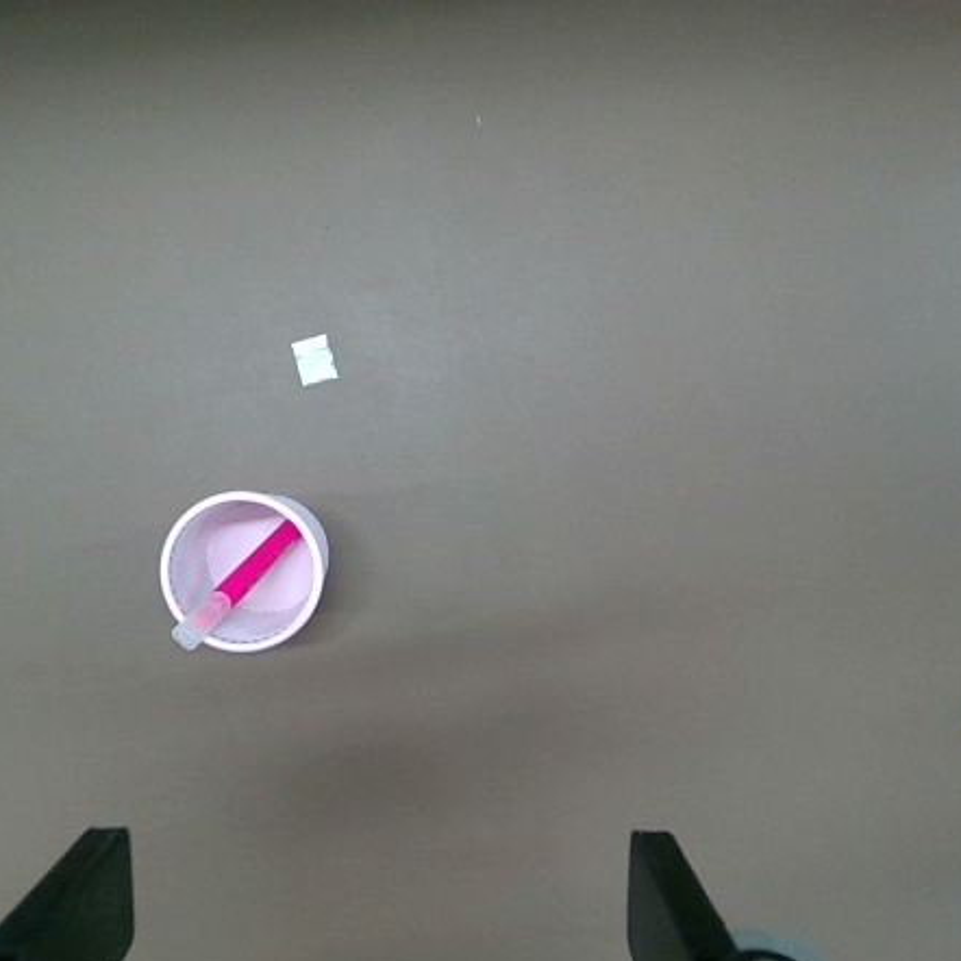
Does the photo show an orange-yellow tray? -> no
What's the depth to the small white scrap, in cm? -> About 55.5 centimeters.
